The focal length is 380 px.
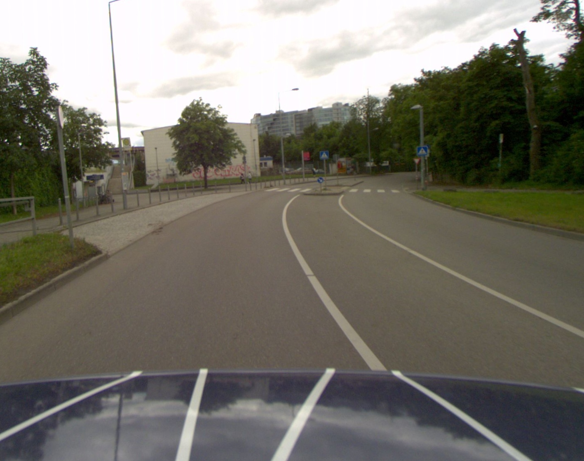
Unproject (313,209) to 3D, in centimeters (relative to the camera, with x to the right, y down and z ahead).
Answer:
(75, -100, 1780)

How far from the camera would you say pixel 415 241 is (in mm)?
10226

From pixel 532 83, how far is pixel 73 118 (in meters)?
31.7

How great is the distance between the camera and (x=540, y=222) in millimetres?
12122

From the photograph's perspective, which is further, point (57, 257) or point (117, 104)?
point (117, 104)

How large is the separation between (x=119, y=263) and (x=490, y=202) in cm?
1506

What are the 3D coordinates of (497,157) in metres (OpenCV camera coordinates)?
(14.35, -5.53, 31.27)

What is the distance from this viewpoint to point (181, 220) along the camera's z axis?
13590 millimetres

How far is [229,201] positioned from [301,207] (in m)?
5.88

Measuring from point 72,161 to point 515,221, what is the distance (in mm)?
30212

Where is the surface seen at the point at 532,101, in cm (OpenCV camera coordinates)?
(1365, -777, 2532)

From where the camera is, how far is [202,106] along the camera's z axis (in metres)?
42.9

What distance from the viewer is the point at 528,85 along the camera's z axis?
82.8 ft

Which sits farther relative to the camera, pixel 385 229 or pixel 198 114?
pixel 198 114

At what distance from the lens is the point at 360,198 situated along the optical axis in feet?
80.1

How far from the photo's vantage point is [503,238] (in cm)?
1116

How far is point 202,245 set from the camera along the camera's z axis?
9.00 metres

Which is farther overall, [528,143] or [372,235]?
[528,143]

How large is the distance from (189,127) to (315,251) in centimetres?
3619

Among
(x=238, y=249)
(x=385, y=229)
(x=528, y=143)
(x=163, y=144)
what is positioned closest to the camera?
(x=238, y=249)

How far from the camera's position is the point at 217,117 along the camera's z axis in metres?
41.5

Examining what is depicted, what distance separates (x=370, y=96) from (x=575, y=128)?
159 feet

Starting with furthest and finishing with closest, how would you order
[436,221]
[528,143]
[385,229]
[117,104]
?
[528,143], [117,104], [436,221], [385,229]
